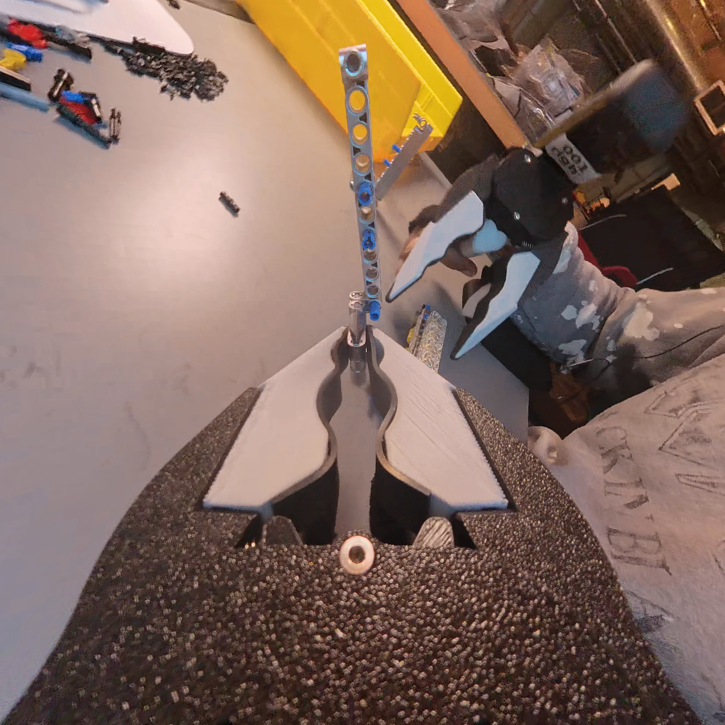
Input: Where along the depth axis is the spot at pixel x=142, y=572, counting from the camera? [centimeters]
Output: 5.3 cm.
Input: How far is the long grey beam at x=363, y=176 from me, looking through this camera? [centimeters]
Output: It's roughly 10.6 cm from the lens.
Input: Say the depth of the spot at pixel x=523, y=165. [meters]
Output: Its depth is about 0.233 m.
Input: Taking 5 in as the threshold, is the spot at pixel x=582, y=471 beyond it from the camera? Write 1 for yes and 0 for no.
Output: 1
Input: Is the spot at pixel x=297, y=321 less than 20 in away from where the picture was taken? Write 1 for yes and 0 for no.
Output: 1
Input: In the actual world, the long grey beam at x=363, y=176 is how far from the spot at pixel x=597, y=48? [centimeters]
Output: About 705.9 cm apart.
